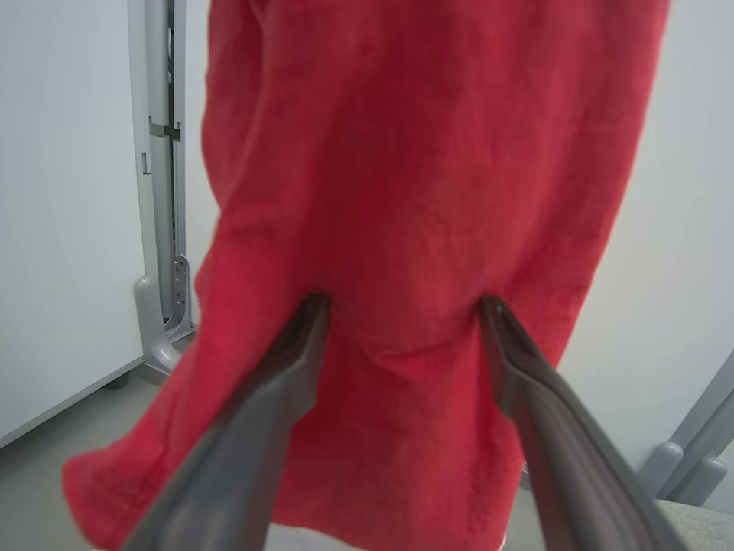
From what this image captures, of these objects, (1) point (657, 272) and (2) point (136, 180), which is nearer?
(1) point (657, 272)

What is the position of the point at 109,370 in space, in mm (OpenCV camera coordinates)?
(-459, 169, 689)

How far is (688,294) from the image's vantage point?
19.13 inches

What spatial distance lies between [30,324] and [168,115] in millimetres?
392

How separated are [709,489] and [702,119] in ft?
1.85

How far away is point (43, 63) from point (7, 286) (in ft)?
0.93

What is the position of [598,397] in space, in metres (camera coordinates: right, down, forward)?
(0.374, 0.197, 0.578)

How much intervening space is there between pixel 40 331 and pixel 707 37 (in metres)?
0.95

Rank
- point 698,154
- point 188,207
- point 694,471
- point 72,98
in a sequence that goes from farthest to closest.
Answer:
point 188,207 → point 694,471 → point 72,98 → point 698,154

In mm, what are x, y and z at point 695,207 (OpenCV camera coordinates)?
(429, -89, 452)

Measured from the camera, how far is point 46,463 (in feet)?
2.02

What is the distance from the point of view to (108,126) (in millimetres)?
543

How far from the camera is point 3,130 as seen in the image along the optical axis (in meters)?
0.43

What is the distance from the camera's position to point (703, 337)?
1.624 ft

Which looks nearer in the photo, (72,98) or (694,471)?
(72,98)

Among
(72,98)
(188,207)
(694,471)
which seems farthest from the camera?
(188,207)

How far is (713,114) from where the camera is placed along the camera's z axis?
41.4cm

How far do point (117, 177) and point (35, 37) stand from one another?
197 mm

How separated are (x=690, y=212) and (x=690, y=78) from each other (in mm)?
165

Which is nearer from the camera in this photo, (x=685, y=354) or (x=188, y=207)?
(x=685, y=354)

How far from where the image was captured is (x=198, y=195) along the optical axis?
2.424ft

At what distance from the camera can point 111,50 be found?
1.673 feet

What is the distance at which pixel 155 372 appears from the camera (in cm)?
80.3
